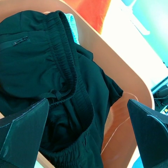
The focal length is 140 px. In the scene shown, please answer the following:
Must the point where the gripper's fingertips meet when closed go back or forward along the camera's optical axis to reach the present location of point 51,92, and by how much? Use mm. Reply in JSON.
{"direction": "forward", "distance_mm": 109}

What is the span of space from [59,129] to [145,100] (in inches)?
8.21

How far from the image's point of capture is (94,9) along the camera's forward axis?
315mm

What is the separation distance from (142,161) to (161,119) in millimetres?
45

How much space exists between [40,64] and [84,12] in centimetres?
17.9

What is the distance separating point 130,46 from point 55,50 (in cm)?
51.9

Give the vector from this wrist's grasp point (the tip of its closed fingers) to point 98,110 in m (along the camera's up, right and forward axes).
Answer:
(-0.039, 0.029, 0.161)

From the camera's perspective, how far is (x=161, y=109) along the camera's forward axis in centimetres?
54.5

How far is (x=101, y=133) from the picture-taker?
0.300 meters

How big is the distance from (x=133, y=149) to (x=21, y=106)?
22.7cm

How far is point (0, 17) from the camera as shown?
0.285 m

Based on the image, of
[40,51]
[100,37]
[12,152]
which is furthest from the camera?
[100,37]

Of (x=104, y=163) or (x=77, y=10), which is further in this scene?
(x=77, y=10)

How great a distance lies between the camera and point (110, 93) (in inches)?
14.40

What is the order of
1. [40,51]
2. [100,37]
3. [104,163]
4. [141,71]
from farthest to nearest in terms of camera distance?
[141,71] > [100,37] > [104,163] > [40,51]

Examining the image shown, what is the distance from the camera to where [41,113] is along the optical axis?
0.127 meters

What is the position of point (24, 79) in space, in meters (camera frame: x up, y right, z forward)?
(0.009, -0.108, 0.251)

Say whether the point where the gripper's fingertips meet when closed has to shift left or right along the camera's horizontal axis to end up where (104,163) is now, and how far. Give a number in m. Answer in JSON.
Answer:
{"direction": "right", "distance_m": 0.038}

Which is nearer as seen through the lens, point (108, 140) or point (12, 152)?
point (12, 152)

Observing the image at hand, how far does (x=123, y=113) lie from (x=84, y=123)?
0.156 metres

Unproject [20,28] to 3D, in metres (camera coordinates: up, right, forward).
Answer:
(0.102, -0.118, 0.258)

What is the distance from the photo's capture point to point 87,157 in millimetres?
222

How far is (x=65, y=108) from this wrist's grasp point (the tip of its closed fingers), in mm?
138

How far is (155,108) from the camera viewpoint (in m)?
0.534

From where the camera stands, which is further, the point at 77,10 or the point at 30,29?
the point at 77,10

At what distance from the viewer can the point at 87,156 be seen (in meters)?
0.222

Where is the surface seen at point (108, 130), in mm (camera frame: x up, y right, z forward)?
(-132, 70, 387)
